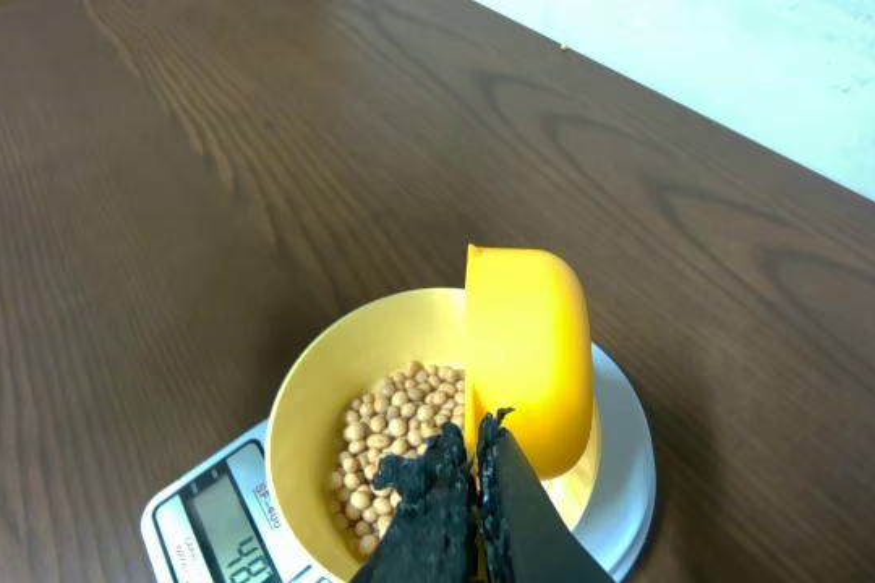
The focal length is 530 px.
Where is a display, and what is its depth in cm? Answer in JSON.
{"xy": [229, 515], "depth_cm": 23.4}
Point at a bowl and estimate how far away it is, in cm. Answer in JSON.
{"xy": [405, 329], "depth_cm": 23.5}
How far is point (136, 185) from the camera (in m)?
0.41
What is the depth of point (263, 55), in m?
0.53
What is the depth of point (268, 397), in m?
0.29
